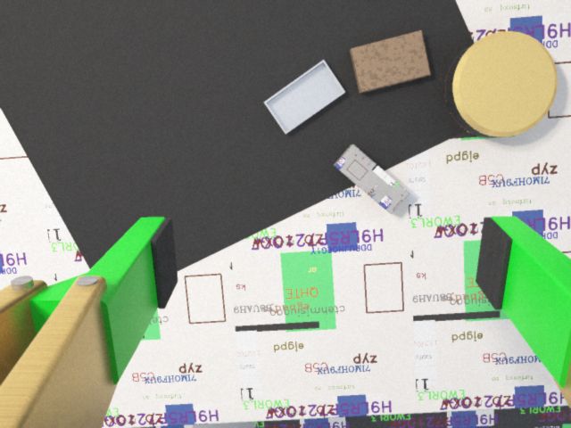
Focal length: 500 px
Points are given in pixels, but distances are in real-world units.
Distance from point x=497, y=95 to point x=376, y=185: 12 cm
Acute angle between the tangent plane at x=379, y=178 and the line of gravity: 90 deg
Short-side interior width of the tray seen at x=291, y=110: 3 cm
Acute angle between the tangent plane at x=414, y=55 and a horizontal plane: 0 deg
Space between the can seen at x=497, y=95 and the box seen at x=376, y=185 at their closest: 7 cm
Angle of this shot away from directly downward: 8 deg
